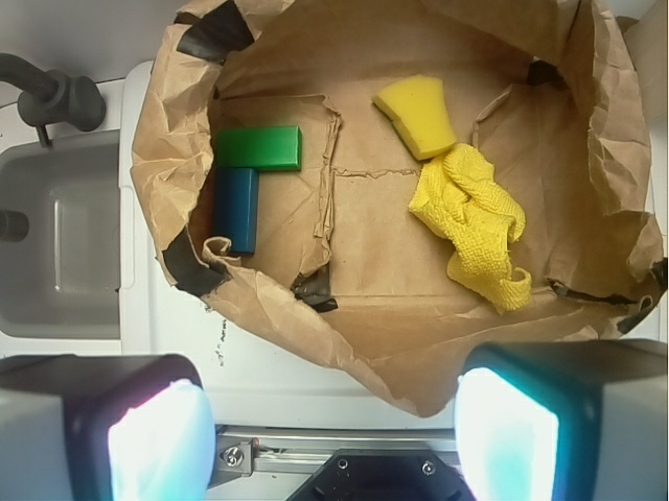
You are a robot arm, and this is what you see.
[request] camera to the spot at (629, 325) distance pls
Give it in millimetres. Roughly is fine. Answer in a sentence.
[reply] The distance between the lens and the spot at (629, 325) is 118 mm.
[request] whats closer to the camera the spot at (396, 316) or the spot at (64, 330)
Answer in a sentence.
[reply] Measured from the camera, the closer of the spot at (396, 316) and the spot at (64, 330) is the spot at (396, 316).
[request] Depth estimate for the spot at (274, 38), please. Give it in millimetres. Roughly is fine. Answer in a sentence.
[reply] Along the camera's viewing axis, the spot at (274, 38) is 221 mm out.
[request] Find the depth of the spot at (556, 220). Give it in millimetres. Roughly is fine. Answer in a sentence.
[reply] The scene depth at the spot at (556, 220) is 232 mm.
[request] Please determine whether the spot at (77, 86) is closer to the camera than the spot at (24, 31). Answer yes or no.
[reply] No
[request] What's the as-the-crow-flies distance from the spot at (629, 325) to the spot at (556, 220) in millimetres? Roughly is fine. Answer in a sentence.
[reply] The segment joining the spot at (629, 325) and the spot at (556, 220) has a length of 135 mm.
